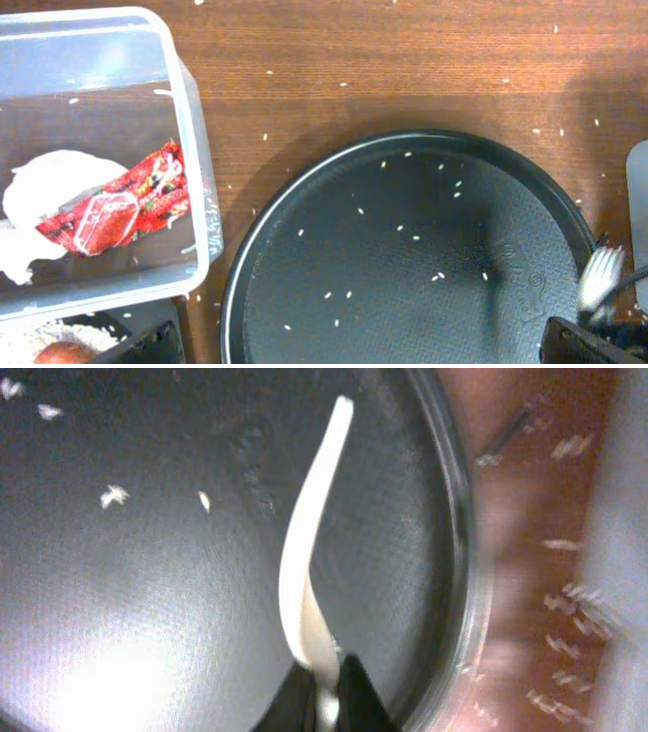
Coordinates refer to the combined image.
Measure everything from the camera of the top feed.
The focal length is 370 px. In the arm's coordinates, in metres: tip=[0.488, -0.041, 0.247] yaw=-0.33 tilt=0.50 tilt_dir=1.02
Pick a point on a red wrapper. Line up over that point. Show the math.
Red wrapper: pixel (116, 207)
Where the gripper would land: (329, 251)
Offset right in the image ≈ -0.180 m
Offset up in the image ≈ 0.038 m
Image right, in the arm's axes = (cos(yaw), sin(yaw)) = (cos(-0.33), sin(-0.33)) = (0.946, -0.324)
Image up, in the arm's axes = (-sin(yaw), cos(yaw)) = (0.324, 0.946)
Move = offset right × image right + offset up × image up = -0.180 × (0.946, -0.324) + 0.038 × (0.324, 0.946) = (-0.158, 0.094) m
Target = tip + move = (0.488, -0.041) + (-0.158, 0.094) = (0.330, 0.053) m
Length of the move = √((-0.158)² + 0.094²) = 0.184 m
Already lined up (within 0.02 m)? 0.184 ≥ 0.02, so no
